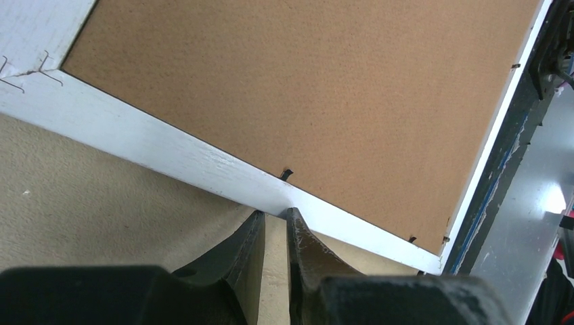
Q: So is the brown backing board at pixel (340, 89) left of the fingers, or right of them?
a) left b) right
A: b
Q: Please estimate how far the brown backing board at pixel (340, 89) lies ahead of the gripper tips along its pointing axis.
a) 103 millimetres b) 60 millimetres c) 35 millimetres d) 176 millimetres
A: b
